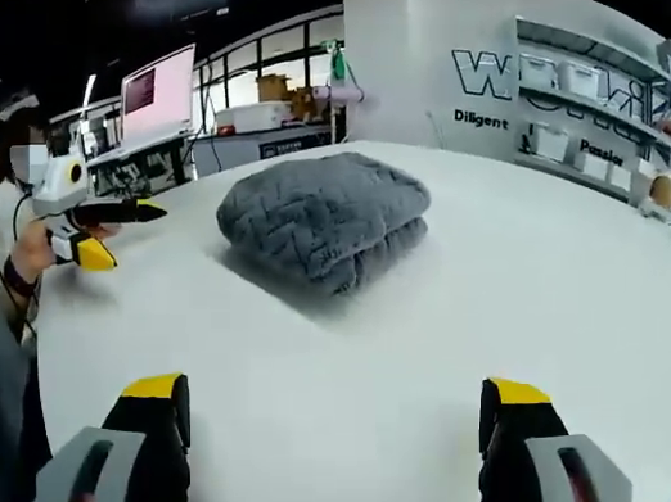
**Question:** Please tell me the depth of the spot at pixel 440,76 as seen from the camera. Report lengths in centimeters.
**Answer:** 202.7

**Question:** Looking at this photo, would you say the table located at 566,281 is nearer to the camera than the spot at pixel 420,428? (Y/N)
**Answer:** N.

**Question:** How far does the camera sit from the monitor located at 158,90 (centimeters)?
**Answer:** 54.0

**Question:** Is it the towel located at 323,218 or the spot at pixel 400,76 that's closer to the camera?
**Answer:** towel located at 323,218

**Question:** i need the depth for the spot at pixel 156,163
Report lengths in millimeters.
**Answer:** 3375

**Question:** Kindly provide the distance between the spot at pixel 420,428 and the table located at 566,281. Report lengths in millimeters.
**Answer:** 225

